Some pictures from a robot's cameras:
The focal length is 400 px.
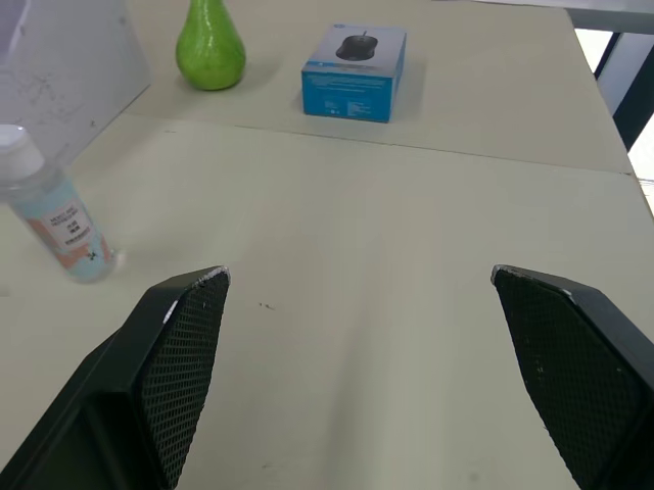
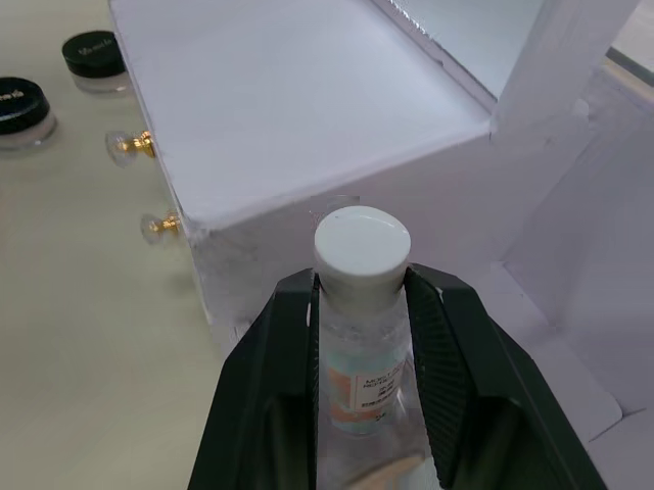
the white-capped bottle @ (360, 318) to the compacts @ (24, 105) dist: 317 millimetres
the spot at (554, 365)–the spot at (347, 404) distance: 150 millimetres
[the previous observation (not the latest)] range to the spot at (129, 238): 285 millimetres
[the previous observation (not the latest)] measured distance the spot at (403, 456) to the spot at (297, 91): 357 millimetres
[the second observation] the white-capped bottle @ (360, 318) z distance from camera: 99 millimetres
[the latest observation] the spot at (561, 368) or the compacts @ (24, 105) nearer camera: The spot at (561, 368)
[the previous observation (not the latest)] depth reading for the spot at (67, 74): 327 millimetres
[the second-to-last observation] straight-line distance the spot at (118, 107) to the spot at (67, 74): 68 millimetres
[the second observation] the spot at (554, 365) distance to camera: 218 millimetres
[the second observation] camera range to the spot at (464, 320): 69 millimetres
